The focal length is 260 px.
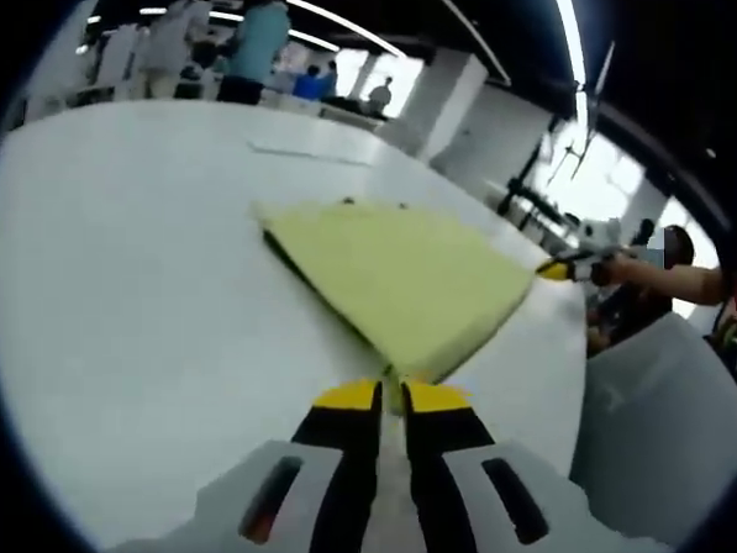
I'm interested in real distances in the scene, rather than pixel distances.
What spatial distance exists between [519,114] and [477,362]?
5016mm

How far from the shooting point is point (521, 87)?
3.183 m

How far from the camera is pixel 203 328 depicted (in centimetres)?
12.4

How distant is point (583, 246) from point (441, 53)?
4.745 meters

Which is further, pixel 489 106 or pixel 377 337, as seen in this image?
pixel 489 106

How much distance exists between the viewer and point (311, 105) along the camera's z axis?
1.895 metres

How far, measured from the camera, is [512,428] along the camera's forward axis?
14.4cm

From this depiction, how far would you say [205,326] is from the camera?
0.412 feet

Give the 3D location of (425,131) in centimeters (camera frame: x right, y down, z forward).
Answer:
(86.8, -231.1, 365.0)

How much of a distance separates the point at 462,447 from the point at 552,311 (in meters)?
0.385

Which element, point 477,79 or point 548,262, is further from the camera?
point 477,79

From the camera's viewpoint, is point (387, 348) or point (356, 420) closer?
point (356, 420)

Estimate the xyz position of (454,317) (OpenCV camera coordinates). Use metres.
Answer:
(0.072, 0.035, 0.210)

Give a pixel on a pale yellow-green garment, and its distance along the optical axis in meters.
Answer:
[398, 278], 0.228 meters

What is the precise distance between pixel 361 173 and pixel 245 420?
46.6 cm

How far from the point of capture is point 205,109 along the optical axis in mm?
529

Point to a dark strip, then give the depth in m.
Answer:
[279, 249], 0.204 m

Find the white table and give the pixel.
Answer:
(145, 315)

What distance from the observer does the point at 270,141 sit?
1.442 ft

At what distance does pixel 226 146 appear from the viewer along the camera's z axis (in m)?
0.347
